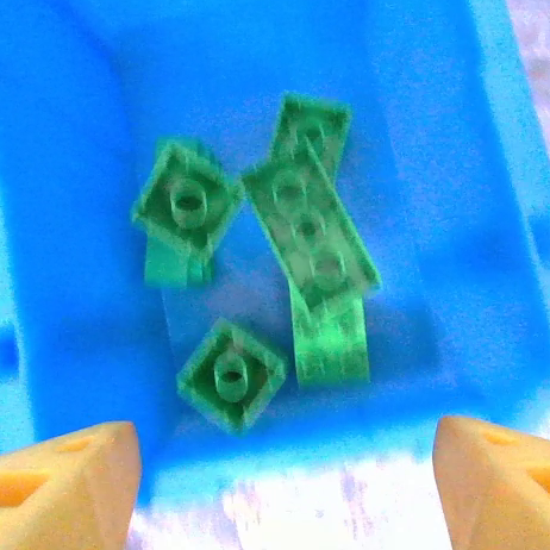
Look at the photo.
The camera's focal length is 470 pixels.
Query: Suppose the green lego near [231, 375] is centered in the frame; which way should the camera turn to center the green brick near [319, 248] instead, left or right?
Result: right
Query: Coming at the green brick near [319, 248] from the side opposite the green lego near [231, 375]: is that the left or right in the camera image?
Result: right
